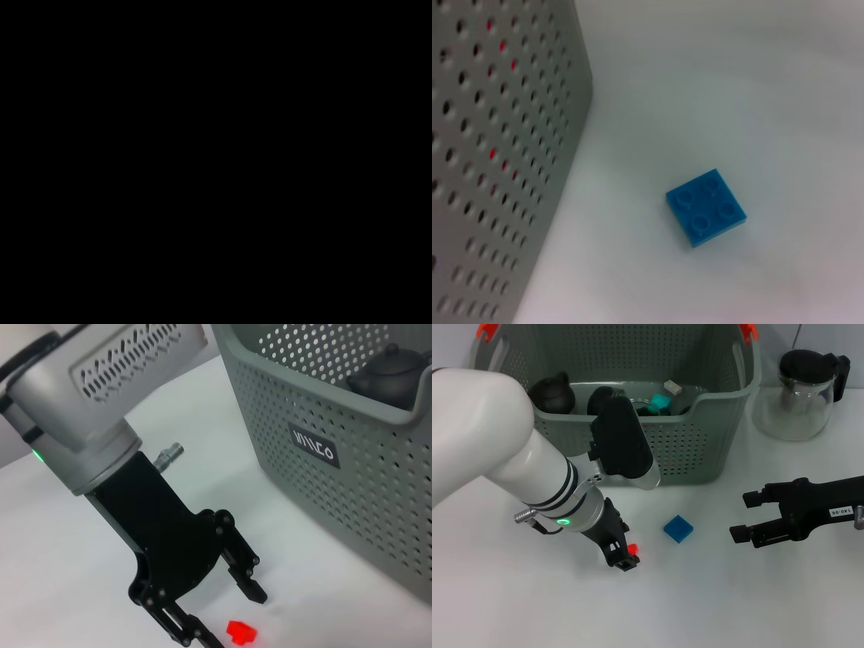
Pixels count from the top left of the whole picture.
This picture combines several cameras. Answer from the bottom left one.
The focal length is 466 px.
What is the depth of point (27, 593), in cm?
48.4
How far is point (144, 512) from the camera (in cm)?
27.8
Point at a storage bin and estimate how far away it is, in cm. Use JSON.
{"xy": [370, 486], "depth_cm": 28.9}
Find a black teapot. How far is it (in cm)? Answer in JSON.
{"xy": [393, 374], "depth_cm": 46.8}
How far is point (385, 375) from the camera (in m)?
0.47
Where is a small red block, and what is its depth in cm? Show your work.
Position in the image: (241, 633)
Edge pixels: (226, 627), (254, 640)
Span in pixels = √((254 − 226)² + (640 − 627)²) = 31 px
Physical span ≈ 2.2 cm
Distance from the camera = focal length × physical span / span in pixels = 466 × 2.2 / 31 = 33.1 cm
